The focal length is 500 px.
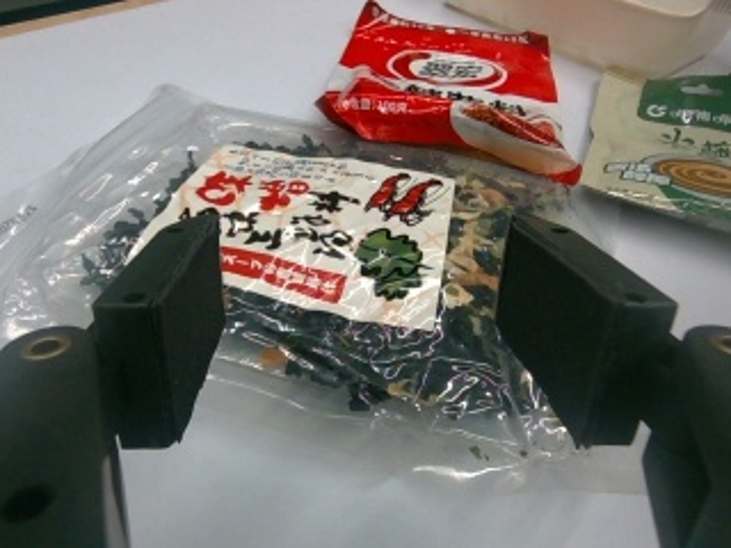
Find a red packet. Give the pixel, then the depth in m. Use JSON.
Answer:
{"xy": [453, 81], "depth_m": 0.358}

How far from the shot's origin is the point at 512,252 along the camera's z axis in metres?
0.108

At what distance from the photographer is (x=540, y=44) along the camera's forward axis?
407 mm

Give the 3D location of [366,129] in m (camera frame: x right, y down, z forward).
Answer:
(0.000, -0.077, 0.264)

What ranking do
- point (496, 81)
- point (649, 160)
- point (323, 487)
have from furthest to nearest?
point (496, 81) > point (649, 160) > point (323, 487)

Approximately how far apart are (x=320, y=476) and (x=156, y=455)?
0.054 meters

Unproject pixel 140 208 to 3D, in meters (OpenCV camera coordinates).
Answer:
(-0.099, -0.029, 0.212)

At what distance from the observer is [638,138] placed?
0.330 meters

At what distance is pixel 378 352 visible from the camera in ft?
0.552

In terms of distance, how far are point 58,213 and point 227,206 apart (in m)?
0.078

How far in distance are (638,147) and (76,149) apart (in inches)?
12.98

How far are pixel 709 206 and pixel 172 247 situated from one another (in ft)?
0.892

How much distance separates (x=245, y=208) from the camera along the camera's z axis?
0.698 ft

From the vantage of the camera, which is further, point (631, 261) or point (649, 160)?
point (649, 160)

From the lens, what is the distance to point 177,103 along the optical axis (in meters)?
0.301

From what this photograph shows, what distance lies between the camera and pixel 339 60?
1.191 ft

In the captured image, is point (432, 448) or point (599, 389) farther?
point (432, 448)

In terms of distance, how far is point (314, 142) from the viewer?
26.7 cm
